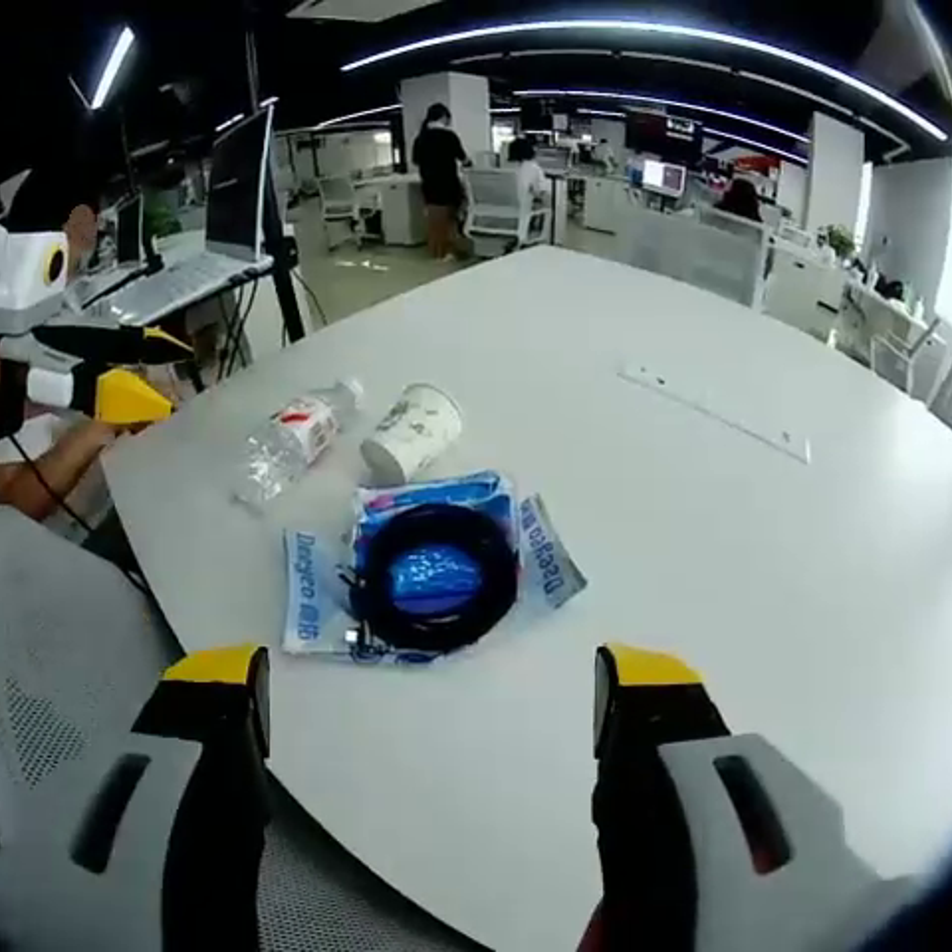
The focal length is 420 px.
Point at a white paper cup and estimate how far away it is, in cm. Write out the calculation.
Location: (421, 427)
Edges: (371, 473), (447, 397)
Size in pixels = √((447 - 371)² + (473 - 397)²) = 107 px
Physical size ≈ 9.6 cm
Depth = focal length × physical size / size in pixels = 420 × 9.6 / 107 = 37.7 cm
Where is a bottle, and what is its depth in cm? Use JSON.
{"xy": [296, 435], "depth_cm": 37.5}
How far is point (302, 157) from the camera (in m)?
4.313
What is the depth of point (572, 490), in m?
0.361
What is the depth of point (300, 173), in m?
4.396
